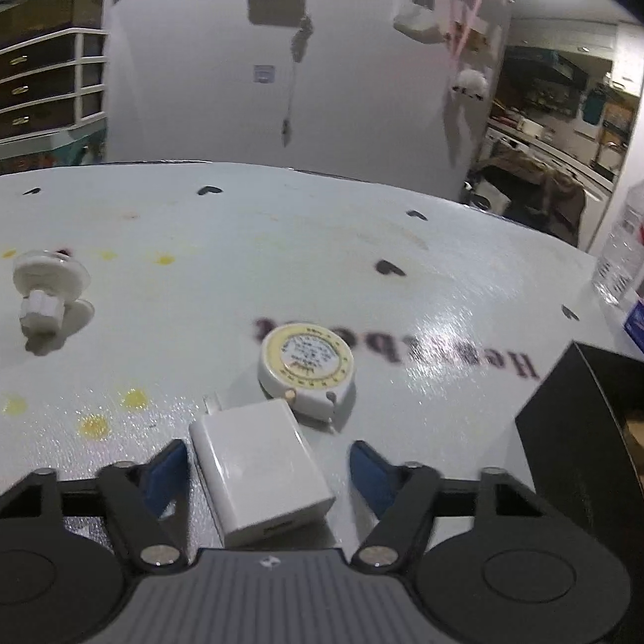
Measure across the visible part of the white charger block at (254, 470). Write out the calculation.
Physical span ~ 4.2 cm
Edges: (205, 486), (312, 453)
Span in pixels = sqrt((312 - 205)**2 + (486 - 453)**2) = 112 px
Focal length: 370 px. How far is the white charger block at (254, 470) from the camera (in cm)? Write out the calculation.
Distance = focal length * physical span / span in pixels = 370 * 4.2 / 112 = 13.9 cm
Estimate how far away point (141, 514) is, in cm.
7.5
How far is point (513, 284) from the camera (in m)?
0.34
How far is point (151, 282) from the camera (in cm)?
26.0
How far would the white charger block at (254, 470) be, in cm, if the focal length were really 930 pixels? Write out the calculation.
Distance = focal length * physical span / span in pixels = 930 * 4.2 / 112 = 34.9 cm
